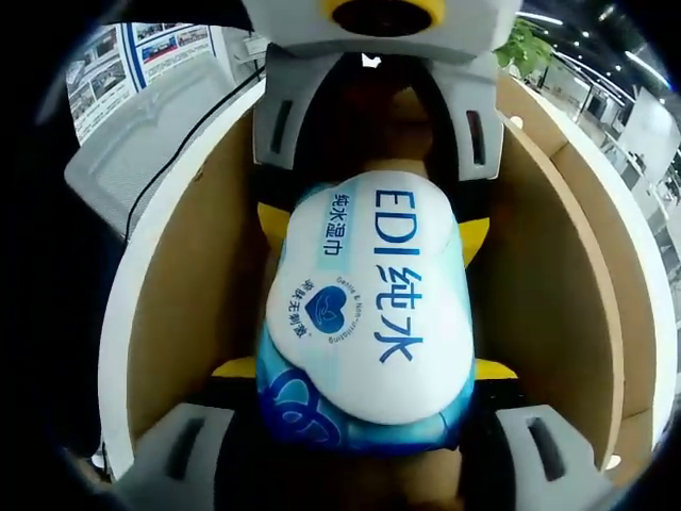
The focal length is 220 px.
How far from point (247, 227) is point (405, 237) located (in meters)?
0.097

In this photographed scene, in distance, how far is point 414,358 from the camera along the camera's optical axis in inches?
2.49

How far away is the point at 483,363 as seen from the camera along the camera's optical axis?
84 millimetres

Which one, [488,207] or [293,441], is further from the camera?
[488,207]

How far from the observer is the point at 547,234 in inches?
2.66

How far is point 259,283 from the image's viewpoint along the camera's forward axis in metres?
0.142

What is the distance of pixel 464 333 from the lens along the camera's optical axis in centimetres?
6.9

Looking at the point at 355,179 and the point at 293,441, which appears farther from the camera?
the point at 355,179

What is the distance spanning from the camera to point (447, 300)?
0.239ft

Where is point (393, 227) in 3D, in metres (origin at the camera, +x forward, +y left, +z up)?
(0.087, -0.014, 0.013)

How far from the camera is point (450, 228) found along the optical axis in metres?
0.087

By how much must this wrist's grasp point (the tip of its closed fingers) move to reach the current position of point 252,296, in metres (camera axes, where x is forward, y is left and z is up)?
(0.007, 0.080, 0.032)

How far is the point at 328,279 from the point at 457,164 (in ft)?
0.241

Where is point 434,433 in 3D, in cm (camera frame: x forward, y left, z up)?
(5.5, -2.6, -5.8)

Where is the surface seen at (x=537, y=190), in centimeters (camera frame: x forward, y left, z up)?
(7.1, -7.9, 3.1)

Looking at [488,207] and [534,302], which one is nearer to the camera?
[534,302]

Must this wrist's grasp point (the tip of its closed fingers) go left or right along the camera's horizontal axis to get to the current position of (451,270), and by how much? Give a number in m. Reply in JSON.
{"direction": "right", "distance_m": 0.024}

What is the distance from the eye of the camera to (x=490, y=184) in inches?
3.50

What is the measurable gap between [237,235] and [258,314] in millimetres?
54

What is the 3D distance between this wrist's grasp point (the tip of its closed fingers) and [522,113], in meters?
0.248

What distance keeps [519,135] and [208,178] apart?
0.564ft

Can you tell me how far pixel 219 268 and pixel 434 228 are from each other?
105 mm

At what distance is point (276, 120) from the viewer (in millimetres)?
78

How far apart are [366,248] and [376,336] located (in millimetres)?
32
